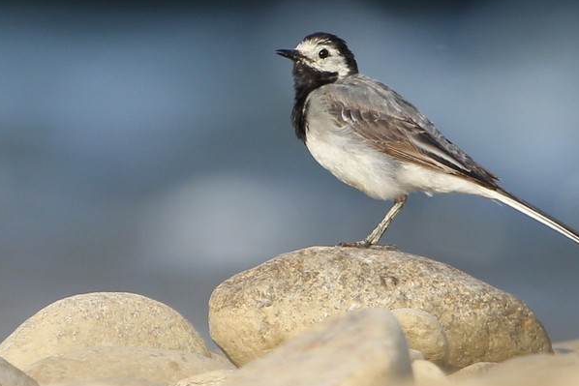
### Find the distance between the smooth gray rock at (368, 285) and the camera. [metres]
Around 0.887 metres.

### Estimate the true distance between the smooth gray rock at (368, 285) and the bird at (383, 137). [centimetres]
Just about 12.5 centimetres.

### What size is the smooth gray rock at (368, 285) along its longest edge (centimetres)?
Somewhere around 14.1 centimetres.

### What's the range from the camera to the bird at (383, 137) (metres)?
I'd say 0.993 metres.

